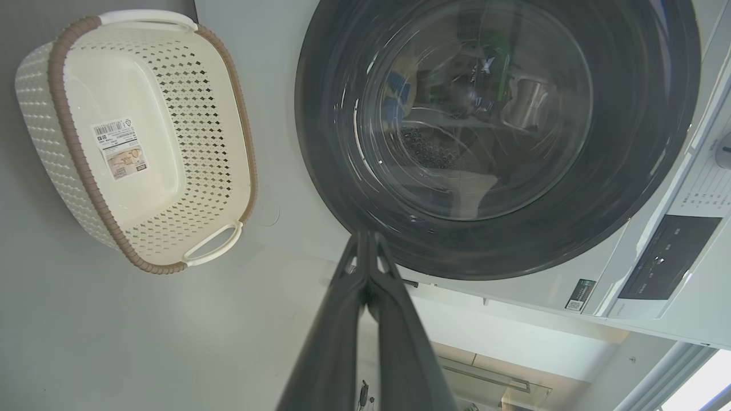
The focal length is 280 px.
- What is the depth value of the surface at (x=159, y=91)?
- approximately 39 centimetres
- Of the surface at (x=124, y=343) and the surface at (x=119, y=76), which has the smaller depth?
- the surface at (x=119, y=76)
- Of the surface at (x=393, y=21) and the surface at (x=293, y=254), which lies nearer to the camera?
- the surface at (x=393, y=21)
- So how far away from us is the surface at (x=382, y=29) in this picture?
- approximately 37 centimetres
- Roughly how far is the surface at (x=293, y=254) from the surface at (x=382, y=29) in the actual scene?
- approximately 42 centimetres
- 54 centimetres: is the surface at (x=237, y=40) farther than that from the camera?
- nope
